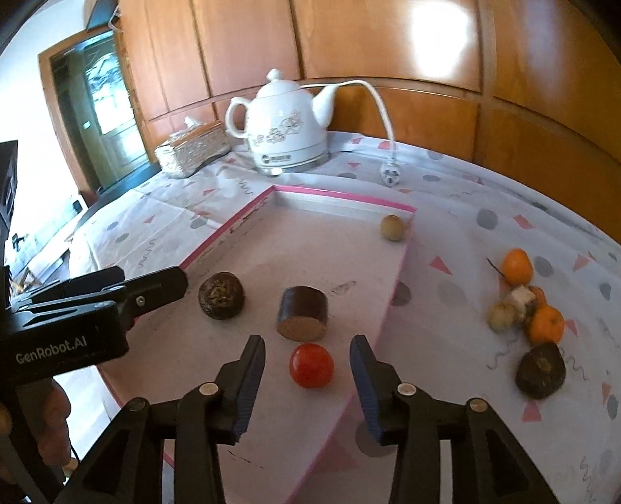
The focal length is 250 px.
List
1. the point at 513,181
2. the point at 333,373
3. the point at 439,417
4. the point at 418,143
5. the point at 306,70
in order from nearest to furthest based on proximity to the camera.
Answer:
the point at 439,417 → the point at 333,373 → the point at 513,181 → the point at 418,143 → the point at 306,70

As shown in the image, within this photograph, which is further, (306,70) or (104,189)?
(104,189)

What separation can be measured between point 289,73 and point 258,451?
2.128 ft

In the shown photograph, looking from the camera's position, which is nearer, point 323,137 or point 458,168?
point 458,168

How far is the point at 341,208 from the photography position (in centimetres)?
29.4

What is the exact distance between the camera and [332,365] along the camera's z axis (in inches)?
5.73

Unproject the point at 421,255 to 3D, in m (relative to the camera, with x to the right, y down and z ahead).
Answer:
(0.113, 0.002, 0.237)

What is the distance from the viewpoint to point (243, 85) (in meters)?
0.570

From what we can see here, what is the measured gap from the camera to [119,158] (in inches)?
112.09

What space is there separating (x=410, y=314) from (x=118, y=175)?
4.330m

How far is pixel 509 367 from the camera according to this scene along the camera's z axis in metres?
0.136

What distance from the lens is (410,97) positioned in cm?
36.9

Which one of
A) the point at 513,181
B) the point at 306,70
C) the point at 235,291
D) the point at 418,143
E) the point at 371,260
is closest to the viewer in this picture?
the point at 235,291

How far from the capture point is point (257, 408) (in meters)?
0.141

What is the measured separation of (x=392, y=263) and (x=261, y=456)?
0.194 metres

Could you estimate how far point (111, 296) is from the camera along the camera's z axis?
0.081 m

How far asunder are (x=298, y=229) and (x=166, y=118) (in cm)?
106.9

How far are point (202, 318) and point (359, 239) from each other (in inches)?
6.85

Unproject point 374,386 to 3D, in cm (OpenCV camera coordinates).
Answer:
(2.2, 4.6, 7.6)

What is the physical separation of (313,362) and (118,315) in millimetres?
111

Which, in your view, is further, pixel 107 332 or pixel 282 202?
pixel 282 202

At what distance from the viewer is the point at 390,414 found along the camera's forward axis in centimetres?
6.4

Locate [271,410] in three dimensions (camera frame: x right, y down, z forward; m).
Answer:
(-0.026, 0.103, 0.139)
